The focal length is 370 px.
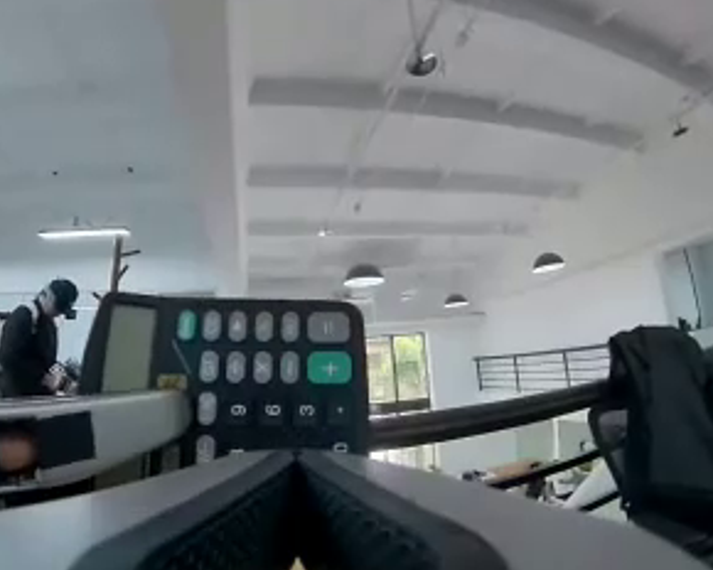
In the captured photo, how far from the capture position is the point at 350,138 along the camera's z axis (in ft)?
14.21

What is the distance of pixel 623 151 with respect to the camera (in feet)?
15.90

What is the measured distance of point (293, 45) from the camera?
2858mm

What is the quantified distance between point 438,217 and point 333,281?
253.8 cm

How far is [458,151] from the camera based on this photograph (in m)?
4.83

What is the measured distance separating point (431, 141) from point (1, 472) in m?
4.95

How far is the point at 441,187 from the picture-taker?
5416 millimetres

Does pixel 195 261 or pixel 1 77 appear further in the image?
pixel 195 261

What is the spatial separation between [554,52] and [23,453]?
437.8 centimetres

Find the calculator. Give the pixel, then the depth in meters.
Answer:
(239, 372), 0.176 meters

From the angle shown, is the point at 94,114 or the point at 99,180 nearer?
the point at 94,114

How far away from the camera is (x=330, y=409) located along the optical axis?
17.9 centimetres

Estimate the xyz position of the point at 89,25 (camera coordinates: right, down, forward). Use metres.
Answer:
(-2.041, -2.078, 2.088)

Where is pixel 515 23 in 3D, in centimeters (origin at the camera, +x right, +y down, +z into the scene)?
(145.3, -223.9, 277.4)

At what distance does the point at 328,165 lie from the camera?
4.85m

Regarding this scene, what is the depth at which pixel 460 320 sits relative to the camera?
8161mm

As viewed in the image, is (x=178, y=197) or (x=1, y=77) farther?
(x=178, y=197)

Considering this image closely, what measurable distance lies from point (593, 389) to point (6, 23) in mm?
4278
